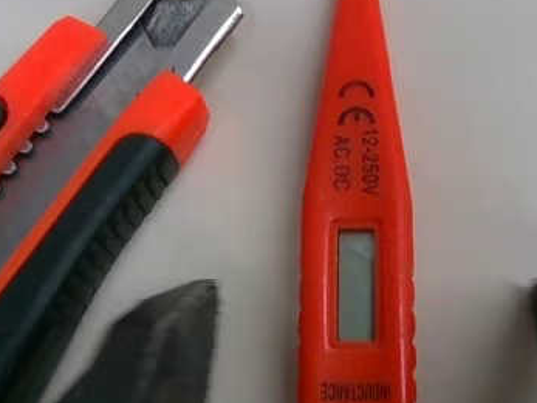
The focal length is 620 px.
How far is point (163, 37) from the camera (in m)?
0.112
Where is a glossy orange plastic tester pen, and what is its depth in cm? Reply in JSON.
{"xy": [355, 368], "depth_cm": 9.2}
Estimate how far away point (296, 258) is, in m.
0.105
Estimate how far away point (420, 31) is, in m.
0.115
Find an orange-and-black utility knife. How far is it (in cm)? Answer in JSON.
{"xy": [6, 258], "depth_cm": 9.7}
